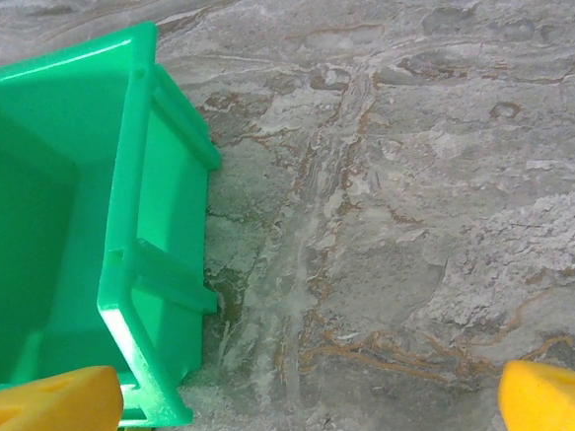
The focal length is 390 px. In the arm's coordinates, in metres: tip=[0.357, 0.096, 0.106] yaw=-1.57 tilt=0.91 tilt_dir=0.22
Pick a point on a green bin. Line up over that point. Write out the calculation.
Green bin: at (103, 153)
Where the gripper would land: (366, 397)
Offset right in the image ≈ -0.160 m
Offset up in the image ≈ 0.154 m
Image right, in the arm's axes = (cos(yaw), sin(yaw)) = (cos(-1.57), sin(-1.57)) = (0.001, -1.000)
Image up, in the arm's axes = (-sin(yaw), cos(yaw)) = (1.000, 0.001)
Move = offset right · image right + offset up · image up = -0.160 · (0.001, -1.000) + 0.154 · (1.000, 0.001) = (0.154, 0.160) m
New position = tip + move = (0.357, 0.096) + (0.154, 0.160) = (0.511, 0.256) m
Distance to move = √(0.154² + 0.160²) = 0.222 m
Already lined up (within 0.02 m)? 0.222 ≥ 0.02, so no
